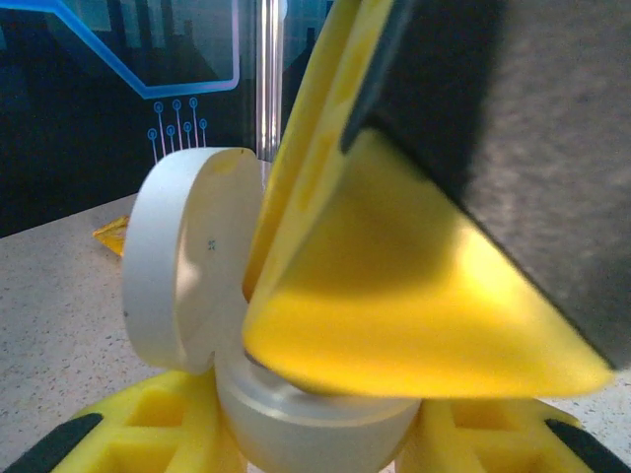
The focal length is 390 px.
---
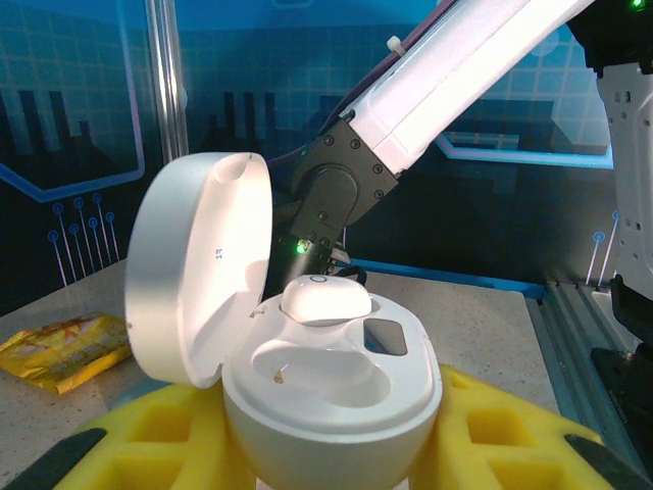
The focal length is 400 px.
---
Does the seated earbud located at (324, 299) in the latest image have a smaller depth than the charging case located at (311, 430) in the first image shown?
No.

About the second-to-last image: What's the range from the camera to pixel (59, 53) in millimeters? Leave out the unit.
464

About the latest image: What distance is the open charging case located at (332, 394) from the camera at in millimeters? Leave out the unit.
70

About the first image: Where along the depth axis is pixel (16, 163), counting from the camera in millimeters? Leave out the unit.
455

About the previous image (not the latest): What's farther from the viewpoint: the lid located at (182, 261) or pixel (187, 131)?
pixel (187, 131)

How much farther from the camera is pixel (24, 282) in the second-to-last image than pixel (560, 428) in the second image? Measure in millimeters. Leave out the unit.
316

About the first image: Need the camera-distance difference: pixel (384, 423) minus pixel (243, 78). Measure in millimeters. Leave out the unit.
-691

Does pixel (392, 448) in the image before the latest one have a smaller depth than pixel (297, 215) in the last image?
Yes.

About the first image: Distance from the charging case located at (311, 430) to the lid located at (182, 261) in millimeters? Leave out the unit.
30

